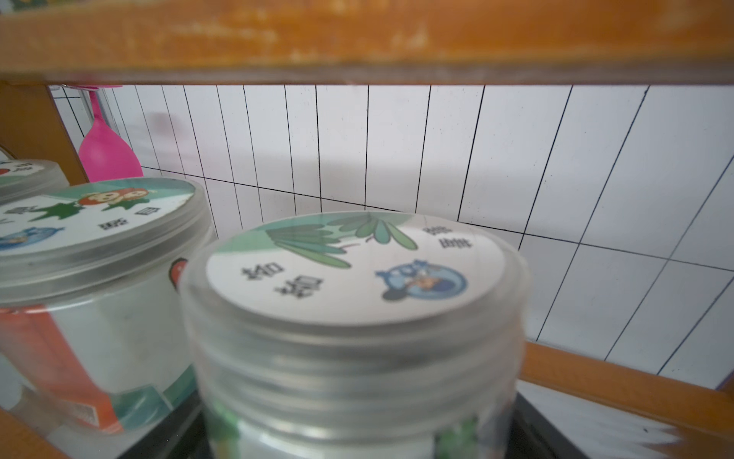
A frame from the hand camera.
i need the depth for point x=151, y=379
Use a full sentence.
In camera coordinates, point x=151, y=379 has a depth of 11.1 centimeters.
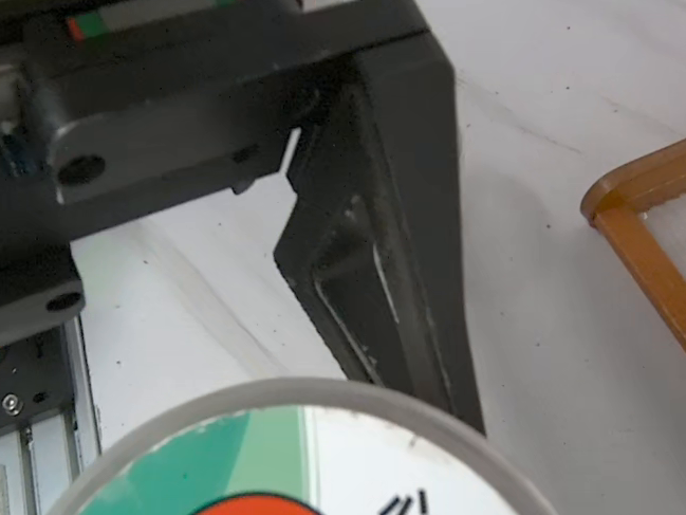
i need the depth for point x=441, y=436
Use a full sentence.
In camera coordinates, point x=441, y=436 has a depth of 8.6 centimeters.
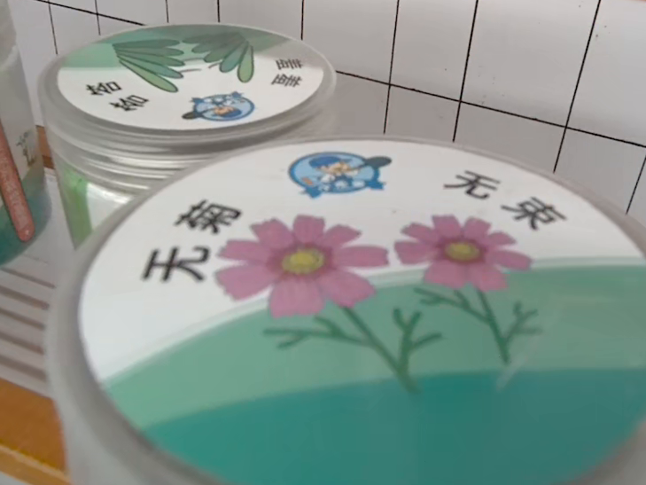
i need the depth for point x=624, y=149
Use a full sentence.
In camera coordinates, point x=624, y=149 has a depth of 40.2 centimeters.
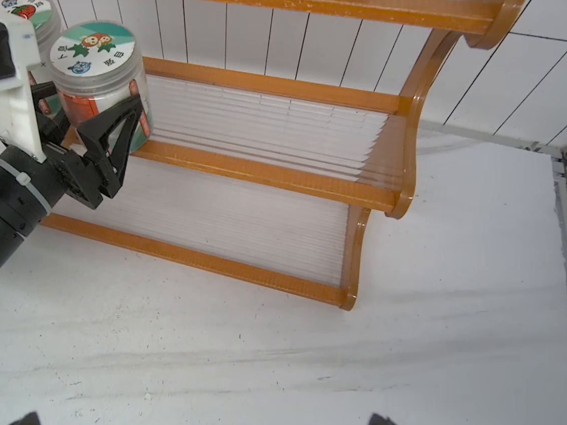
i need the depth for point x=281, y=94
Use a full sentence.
In camera coordinates, point x=281, y=94 has a depth of 41.6 centimeters.
